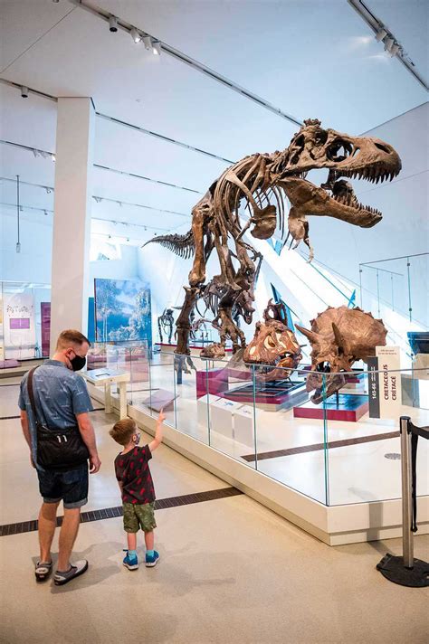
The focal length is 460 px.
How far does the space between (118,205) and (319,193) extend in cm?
1200

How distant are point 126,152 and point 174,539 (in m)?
9.77

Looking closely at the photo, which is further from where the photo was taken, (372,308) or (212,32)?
(372,308)

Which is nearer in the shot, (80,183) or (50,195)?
(80,183)

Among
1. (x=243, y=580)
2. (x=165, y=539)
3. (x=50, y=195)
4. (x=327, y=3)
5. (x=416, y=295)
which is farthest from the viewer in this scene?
(x=50, y=195)

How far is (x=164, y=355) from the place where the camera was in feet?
18.4

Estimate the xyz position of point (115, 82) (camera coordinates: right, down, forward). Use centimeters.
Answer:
(-173, -418, 798)

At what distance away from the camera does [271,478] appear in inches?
134

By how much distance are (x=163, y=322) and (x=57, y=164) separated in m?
8.68

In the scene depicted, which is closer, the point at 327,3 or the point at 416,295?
the point at 327,3

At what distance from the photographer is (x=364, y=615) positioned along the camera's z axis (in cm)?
217

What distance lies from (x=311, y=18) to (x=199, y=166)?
5800 millimetres

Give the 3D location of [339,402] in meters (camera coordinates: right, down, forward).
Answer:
(0.98, 0.62, 3.56)

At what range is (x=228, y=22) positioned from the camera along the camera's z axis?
21.0 feet

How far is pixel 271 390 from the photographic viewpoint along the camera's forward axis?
151 inches

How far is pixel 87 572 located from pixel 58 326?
6.35 metres

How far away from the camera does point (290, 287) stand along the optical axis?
12.7 meters

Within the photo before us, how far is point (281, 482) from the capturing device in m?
3.31

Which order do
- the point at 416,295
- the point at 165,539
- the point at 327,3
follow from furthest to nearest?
the point at 416,295
the point at 327,3
the point at 165,539

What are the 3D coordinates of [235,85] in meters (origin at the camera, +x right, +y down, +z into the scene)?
(0.37, -4.17, 8.05)

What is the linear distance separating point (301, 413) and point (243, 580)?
4.80ft

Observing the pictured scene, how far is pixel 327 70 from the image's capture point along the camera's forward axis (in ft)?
24.6

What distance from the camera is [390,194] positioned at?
8.94m
